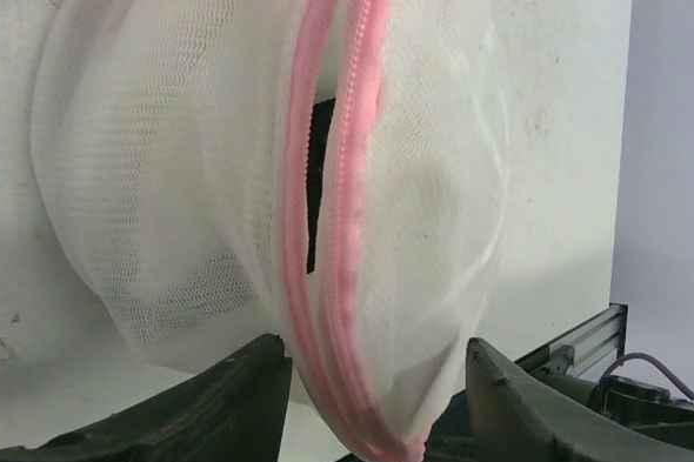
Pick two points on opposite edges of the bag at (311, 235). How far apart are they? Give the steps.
Actual span ~ 14.6 cm
Endpoints: (58, 235), (499, 235)
Span in pixels = 499 - 58 = 441 px
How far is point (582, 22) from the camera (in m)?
0.510
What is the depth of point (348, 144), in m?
0.104
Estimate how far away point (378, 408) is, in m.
0.132
